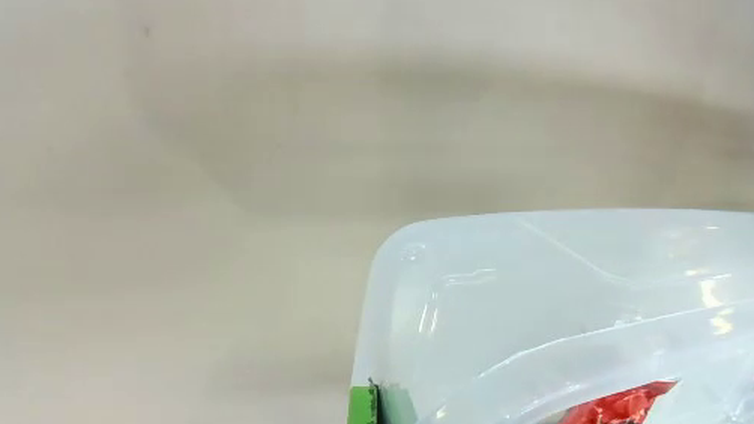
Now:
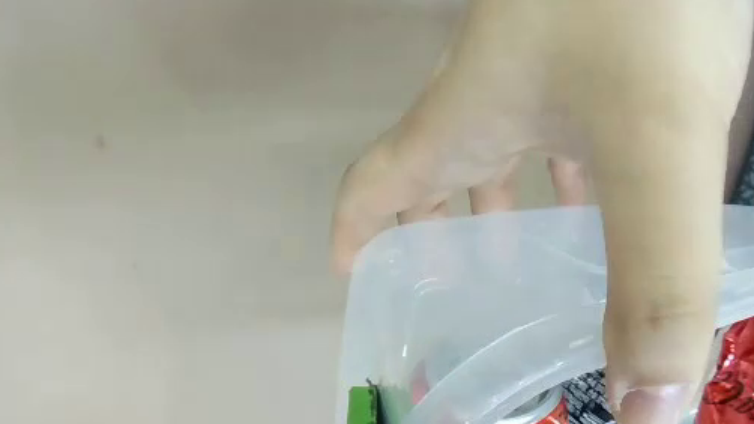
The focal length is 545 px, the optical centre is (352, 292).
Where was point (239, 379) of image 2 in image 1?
[274, 228]
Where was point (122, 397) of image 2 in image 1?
[108, 246]
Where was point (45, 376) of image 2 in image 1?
[7, 207]
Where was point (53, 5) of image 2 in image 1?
out of view
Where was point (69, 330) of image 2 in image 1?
[46, 128]
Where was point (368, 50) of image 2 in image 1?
out of view
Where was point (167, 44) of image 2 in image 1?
out of view
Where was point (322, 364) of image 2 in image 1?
[390, 216]
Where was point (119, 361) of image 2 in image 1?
[108, 184]
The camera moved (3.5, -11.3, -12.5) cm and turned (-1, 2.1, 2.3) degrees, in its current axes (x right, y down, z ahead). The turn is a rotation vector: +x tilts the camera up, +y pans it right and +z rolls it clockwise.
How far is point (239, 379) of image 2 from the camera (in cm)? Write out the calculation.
Match in image 1: (274, 228)
Lens distortion: small
Without the rotation = (274, 228) rotated by (1, -2.1, -2.3) degrees = (251, 222)
Parallax in y = 222 - 379 = -157 px
Pixels from centre = 222 - 292 = -70 px
Depth = (focal length · move down - pixels from centre · move ahead) / parallax = (545 · (-11.3) - (-70) · (-12.5)) / (-157) = (-6158.5 - 875) / (-157) = -7033.5 / (-157) = 44.8 cm
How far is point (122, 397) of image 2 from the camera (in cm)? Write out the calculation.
Match in image 1: (108, 246)
Lens distortion: too large to triangulate
Depth by eye ≈ 41.8 cm
